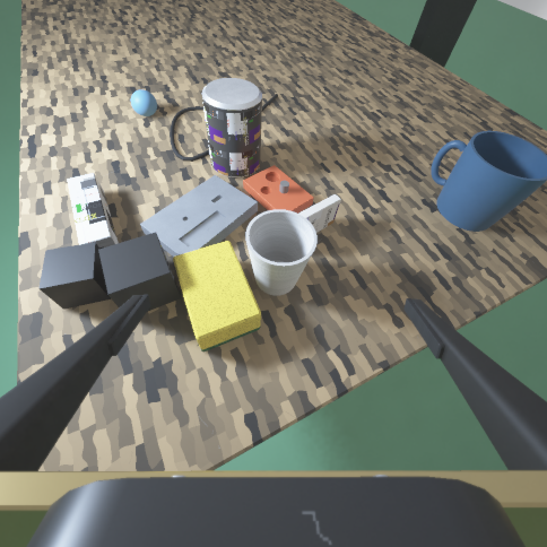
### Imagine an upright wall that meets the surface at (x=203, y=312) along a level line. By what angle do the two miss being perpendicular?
0 deg

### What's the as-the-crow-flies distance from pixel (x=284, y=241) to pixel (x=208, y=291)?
3.8in

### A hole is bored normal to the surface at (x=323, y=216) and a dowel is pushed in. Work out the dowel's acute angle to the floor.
1 deg

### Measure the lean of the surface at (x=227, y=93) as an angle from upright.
90 deg

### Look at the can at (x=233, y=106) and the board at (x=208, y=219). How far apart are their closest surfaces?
0.7in

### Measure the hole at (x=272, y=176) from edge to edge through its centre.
0.8in

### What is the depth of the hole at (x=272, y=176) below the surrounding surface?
0.3in

